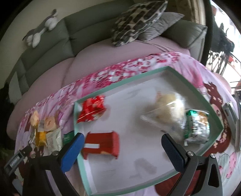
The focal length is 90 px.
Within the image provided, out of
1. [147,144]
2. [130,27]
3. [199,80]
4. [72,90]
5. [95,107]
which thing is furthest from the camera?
[130,27]

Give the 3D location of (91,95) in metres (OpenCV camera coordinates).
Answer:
(-0.081, -0.028, 0.233)

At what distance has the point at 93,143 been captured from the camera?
15.6cm

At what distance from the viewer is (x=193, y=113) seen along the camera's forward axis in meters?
0.14

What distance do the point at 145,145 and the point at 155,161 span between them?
35 mm

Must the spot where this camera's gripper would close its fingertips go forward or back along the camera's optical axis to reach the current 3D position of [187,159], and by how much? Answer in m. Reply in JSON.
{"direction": "back", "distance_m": 0.074}

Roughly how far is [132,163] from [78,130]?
0.14m

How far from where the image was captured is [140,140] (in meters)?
0.17

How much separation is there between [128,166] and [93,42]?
932 millimetres

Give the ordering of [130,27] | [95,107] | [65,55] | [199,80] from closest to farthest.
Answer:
1. [95,107]
2. [199,80]
3. [130,27]
4. [65,55]

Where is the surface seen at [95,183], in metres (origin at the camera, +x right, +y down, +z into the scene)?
(-0.052, 0.152, 0.130)

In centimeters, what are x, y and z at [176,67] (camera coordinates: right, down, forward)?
(19.4, -13.8, 26.6)

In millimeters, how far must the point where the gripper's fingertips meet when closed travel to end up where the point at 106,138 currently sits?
47

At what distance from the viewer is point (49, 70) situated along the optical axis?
654 millimetres

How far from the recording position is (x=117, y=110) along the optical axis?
21.8cm

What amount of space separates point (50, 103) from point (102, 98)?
26.9cm

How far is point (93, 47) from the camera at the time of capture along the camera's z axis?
59.1 centimetres

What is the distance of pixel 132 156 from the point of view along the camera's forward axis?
0.498ft

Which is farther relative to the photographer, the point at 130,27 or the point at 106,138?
the point at 130,27

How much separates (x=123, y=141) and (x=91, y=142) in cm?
6.1

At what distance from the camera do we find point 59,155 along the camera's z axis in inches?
2.36

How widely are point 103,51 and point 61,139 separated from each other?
1.560 ft

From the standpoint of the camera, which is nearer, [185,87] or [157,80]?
[185,87]

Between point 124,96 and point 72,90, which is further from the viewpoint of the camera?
point 72,90

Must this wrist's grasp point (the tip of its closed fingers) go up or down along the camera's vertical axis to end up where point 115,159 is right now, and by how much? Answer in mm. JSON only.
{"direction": "down", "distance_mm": 64}

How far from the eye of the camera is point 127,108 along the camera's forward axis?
215 millimetres

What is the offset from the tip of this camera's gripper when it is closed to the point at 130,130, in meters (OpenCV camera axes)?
(0.015, 0.011, 0.054)
